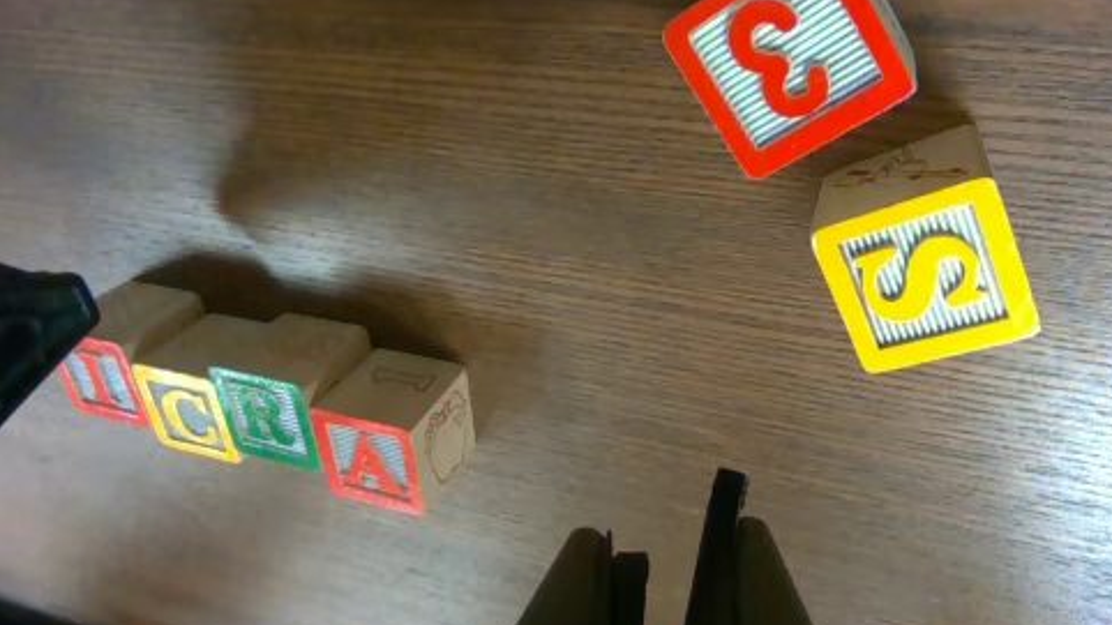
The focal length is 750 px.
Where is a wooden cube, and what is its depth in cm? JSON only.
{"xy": [391, 420], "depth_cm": 18.9}
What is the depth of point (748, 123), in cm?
12.4
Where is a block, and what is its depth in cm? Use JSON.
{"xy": [914, 236], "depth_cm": 12.4}
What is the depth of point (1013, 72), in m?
0.135
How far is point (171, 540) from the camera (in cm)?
30.8
